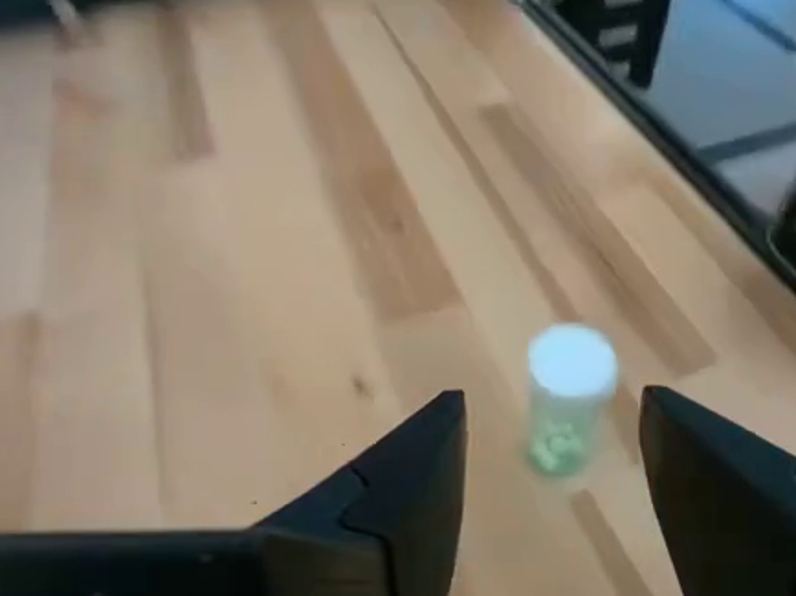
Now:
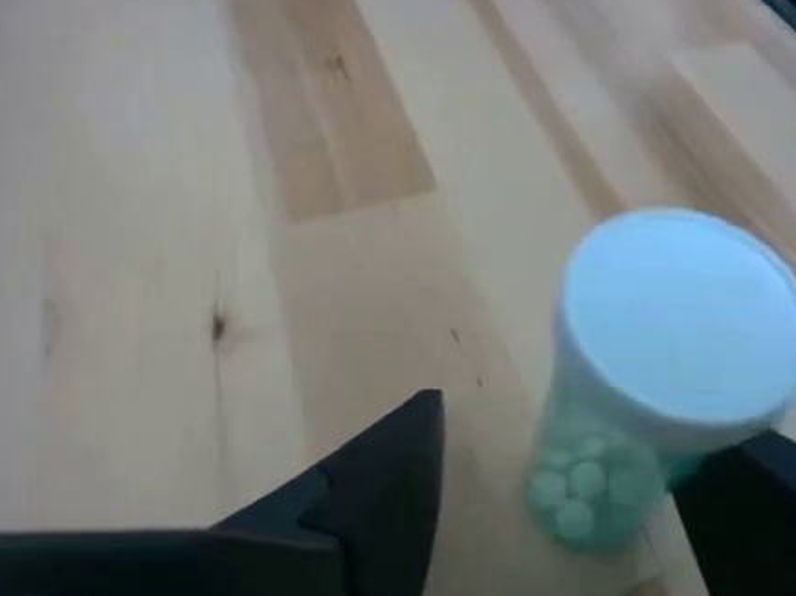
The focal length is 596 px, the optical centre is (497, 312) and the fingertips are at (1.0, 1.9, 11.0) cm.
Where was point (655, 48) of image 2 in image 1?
[590, 197]
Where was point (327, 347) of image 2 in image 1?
[415, 391]
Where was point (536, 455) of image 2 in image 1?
[528, 437]
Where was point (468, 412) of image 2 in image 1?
[488, 417]
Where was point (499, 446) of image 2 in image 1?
[508, 434]
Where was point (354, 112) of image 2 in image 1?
[411, 257]
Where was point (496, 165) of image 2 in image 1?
[495, 283]
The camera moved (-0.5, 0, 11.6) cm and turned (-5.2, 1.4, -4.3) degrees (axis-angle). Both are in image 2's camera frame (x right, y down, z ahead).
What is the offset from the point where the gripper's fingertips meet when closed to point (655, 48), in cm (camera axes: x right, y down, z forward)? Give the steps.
In image 1: (590, 197)
Lens distortion: small
With the camera's turn undone = (590, 197) rotated by (5.2, -1.4, 4.3) degrees = (588, 147)
Shift in y = 147 - 48 = 99 px
Pixels from centre = 147 - 312 = -165 px
Depth = (focal length * move down - pixels from centre * move ahead) / shift = (596 * 0 - (-165) * 11.6) / 99 = (0 - (-1914)) / 99 = 1914 / 99 = 19.3 cm
Right of the camera = (x - centre x) * depth / focal length = (655 - 497) * 19.3 / 596 = 5.1 cm
Down from the camera = (y - centre y) * depth / focal length = (48 - 312) * 19.3 / 596 = -8.5 cm
From the fingertips = (right, down, depth) - fingertips = (5.1, -8.5, 19.3) - (1.0, 1.9, 11.0) = (4.1, -10.4, 8.3) cm
Would the fingertips close on that exact spot? no
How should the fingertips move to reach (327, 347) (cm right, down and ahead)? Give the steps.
In image 1: (415, 391)
Lens distortion: small
With the camera's turn undone = (415, 391) rotated by (5.2, -1.4, 4.3) degrees = (397, 330)
Shift in x = 397 - 327 = 70 px
Pixels from centre = 397 - 497 = -100 px
Depth = (focal length * move right - pixels from centre * move ahead) / shift = (596 * (-0.5) - (-100) * 11.6) / 70 = (-298 - (-1160)) / 70 = 862 / 70 = 12.3 cm
Right of the camera = (x - centre x) * depth / focal length = (327 - 497) * 12.3 / 596 = -3.5 cm
Down from the camera = (y - centre y) * depth / focal length = (347 - 312) * 12.3 / 596 = 0.7 cm
From the fingertips = (right, down, depth) - fingertips = (-3.5, 0.7, 12.3) - (1.0, 1.9, 11.0) = (-4.5, -1.2, 1.3) cm
Would the fingertips close on that exact spot? no
